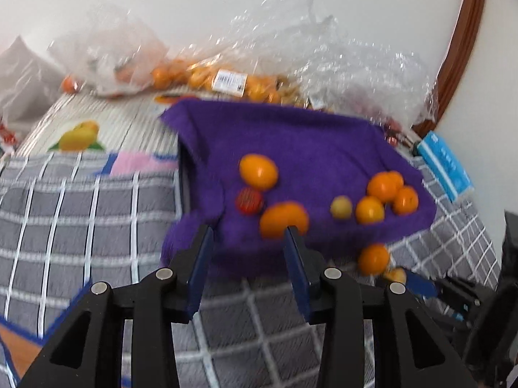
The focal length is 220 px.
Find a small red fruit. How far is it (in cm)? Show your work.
Pixel: (249, 200)
Endpoints: (243, 214), (255, 189)
Span in the image = sqrt((255 - 243)^2 + (214 - 189)^2) = 28 px
Real span: about 2.4 cm
Depth = focal length * real span / span in the image = 220 * 2.4 / 28 = 18.9 cm
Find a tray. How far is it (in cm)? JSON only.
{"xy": [182, 184], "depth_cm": 18.6}
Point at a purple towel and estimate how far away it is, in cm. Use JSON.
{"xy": [306, 144], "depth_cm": 30.8}
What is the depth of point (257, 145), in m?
0.281
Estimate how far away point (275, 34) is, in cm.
34.0
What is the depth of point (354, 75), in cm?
33.9
